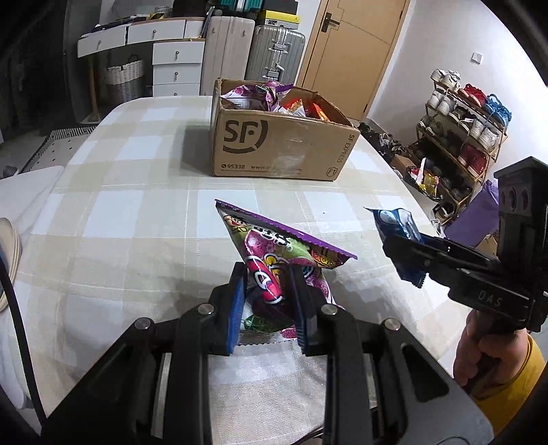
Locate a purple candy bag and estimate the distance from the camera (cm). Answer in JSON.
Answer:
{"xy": [277, 253], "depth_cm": 12.1}

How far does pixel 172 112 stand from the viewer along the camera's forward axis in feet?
1.515

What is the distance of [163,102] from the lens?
19.87 inches

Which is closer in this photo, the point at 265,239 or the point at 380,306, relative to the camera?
the point at 265,239

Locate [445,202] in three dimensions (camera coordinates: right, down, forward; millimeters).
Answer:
(1411, -94, 1246)

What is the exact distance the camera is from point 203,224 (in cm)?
25.5

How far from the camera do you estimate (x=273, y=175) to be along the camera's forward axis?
33.9 cm

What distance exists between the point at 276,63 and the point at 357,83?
51.84 inches

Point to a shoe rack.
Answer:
(462,137)

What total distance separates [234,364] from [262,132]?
0.910 ft

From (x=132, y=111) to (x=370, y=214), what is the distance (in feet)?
2.082

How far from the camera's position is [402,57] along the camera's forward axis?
5.140ft

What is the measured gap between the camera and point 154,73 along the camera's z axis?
3.768 ft

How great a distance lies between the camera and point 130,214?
0.237 meters

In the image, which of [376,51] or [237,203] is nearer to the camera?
[237,203]

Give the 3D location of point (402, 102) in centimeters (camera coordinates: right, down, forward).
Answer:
(152.8, -128.6, 179.5)

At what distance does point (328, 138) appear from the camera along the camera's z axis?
0.302 m

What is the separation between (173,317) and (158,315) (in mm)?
16

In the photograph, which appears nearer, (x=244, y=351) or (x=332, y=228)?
(x=244, y=351)

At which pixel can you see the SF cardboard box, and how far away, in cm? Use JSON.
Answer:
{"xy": [274, 144], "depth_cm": 29.2}
